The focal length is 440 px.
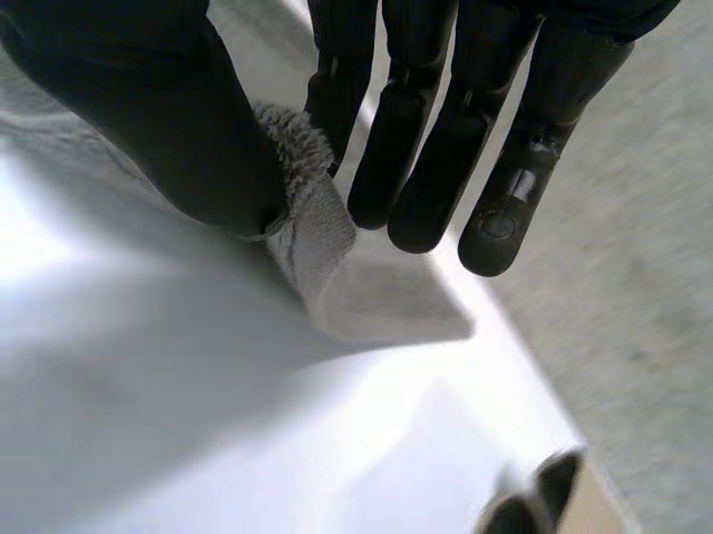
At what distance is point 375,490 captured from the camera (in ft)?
0.724

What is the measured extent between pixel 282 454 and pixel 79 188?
5.74 inches

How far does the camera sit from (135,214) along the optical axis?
0.666 feet

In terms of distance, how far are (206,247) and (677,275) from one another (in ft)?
1.624

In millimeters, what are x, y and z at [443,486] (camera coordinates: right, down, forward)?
(55, 135, 264)

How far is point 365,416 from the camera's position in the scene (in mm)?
246

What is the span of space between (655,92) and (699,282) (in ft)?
0.687

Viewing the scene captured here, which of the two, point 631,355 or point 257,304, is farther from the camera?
point 631,355

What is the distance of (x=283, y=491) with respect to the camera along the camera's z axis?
0.594 feet

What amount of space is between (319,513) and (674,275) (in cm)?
47.3

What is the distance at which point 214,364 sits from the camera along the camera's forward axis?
0.625ft

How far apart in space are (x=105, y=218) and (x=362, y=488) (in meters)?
0.174

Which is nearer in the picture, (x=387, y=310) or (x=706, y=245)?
(x=387, y=310)

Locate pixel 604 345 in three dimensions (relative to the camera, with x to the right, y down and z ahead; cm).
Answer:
(29.6, 9.7, 51.3)

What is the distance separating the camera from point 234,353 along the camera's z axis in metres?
0.201

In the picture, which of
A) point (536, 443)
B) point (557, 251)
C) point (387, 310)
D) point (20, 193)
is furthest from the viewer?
point (557, 251)

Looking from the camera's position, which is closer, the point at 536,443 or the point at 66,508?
the point at 66,508

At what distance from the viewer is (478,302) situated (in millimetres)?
518

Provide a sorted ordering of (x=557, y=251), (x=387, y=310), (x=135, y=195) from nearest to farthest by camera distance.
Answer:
(x=135, y=195), (x=387, y=310), (x=557, y=251)

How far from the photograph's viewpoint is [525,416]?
0.428 m

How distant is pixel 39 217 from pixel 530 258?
51.4 centimetres

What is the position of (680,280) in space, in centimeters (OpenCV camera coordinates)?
(35.5, 1.9, 47.1)

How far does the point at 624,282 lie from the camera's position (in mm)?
499
